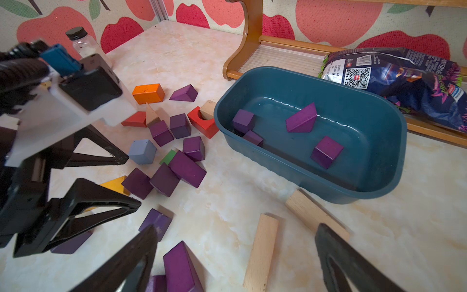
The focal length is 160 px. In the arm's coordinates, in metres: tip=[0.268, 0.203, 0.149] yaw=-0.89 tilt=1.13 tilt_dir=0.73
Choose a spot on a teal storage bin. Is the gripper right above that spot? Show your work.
Teal storage bin: pixel (379, 177)
Going straight down, the gripper lands at: (246, 256)
Offset right in the image ≈ 0.168 m
Offset up in the image ≈ 0.074 m
Image right, in the arm's axes = (cos(yaw), sin(yaw)) = (cos(-0.89), sin(-0.89)) = (0.629, -0.777)
Image up, in the arm's axes = (-sin(yaw), cos(yaw)) = (0.777, 0.629)
Move = offset right × image right + offset up × image up = 0.168 × (0.629, -0.777) + 0.074 × (0.777, 0.629) = (0.163, -0.084) m
New position = tip + move = (0.268, 0.203) + (0.163, -0.084) = (0.431, 0.119) m
Distance to move = √(0.163² + (-0.084)²) = 0.183 m
Lined up (within 0.02 m)? 0.183 ≥ 0.02, so no
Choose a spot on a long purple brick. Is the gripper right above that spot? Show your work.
Long purple brick: pixel (180, 265)
Going straight down, the gripper lands at: (246, 256)
Offset right in the image ≈ -0.079 m
Offset up in the image ≈ -0.009 m
Image right, in the arm's axes = (cos(yaw), sin(yaw)) = (cos(-0.89), sin(-0.89)) = (0.629, -0.777)
Image up, in the arm's axes = (-sin(yaw), cos(yaw)) = (0.777, 0.629)
Move = offset right × image right + offset up × image up = -0.079 × (0.629, -0.777) + (-0.009) × (0.777, 0.629) = (-0.057, 0.056) m
New position = tip + move = (0.268, 0.203) + (-0.057, 0.056) = (0.211, 0.259) m
Distance to move = √((-0.057)² + 0.056²) = 0.080 m
Lined up (within 0.02 m)? 0.080 ≥ 0.02, so no
